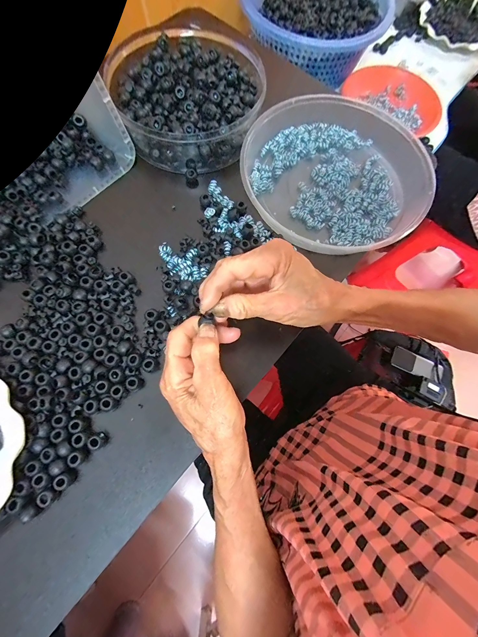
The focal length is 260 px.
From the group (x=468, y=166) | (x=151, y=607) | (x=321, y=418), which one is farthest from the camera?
(x=151, y=607)

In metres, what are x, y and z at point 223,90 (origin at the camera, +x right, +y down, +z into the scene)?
(-0.020, -0.301, 0.340)

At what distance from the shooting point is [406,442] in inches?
9.60

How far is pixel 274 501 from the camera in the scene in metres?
0.328

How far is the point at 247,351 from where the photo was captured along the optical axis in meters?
0.323

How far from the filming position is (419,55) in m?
0.593

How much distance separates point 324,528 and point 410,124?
698 mm

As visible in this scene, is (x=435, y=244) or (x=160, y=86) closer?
(x=160, y=86)

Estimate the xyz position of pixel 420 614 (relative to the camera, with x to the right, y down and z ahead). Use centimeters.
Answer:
(9.6, 15.7, 13.7)

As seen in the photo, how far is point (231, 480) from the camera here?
215 mm

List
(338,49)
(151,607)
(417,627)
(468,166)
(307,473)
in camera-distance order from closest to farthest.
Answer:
(417,627) → (307,473) → (338,49) → (468,166) → (151,607)

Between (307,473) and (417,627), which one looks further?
(307,473)

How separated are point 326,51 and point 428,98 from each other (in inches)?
9.64

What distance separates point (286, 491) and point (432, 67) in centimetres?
91.5

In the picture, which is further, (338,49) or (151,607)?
(151,607)

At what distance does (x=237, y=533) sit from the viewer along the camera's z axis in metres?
0.228

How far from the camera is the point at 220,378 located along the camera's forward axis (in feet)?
0.674

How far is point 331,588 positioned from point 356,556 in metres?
0.026

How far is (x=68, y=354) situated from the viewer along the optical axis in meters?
0.264

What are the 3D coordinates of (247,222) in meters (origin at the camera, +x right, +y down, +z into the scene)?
(0.011, -0.119, 0.322)

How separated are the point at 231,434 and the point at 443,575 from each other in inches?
5.62

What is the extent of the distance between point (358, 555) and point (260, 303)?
7.64 inches

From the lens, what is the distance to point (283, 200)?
342 millimetres
